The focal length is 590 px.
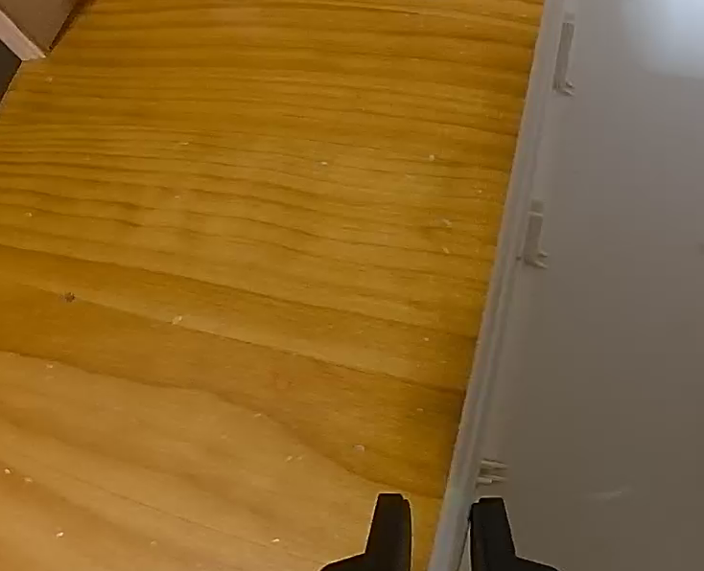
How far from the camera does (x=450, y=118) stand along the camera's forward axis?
6.92 inches

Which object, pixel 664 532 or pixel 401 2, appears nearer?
pixel 664 532

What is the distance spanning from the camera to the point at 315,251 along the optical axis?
17.2 centimetres

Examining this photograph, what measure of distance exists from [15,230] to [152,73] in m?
0.08

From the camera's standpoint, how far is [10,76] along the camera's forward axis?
0.22 m

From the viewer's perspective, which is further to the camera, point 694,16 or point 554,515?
point 694,16

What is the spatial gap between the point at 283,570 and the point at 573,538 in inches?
3.13

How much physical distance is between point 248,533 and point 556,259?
0.11m

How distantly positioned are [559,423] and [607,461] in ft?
0.05

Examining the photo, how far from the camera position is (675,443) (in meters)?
0.13

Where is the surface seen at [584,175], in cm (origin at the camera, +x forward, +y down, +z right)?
(15.6, -3.3, 6.5)

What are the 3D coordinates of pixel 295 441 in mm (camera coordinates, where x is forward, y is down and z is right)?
(158, 42, -16)

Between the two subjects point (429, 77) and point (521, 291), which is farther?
point (429, 77)

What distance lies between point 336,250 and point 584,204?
0.07 metres

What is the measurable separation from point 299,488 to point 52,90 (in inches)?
7.40

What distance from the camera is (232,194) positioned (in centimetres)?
18.2

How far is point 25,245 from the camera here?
196 millimetres

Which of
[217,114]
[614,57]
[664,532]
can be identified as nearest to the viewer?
[664,532]

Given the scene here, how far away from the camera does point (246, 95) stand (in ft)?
0.63

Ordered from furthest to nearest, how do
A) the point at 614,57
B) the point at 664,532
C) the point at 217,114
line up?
the point at 217,114 → the point at 614,57 → the point at 664,532

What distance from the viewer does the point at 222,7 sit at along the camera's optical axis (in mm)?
208

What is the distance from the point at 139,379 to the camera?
172 mm

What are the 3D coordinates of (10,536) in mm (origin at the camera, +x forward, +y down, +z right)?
(167, 81, -123)
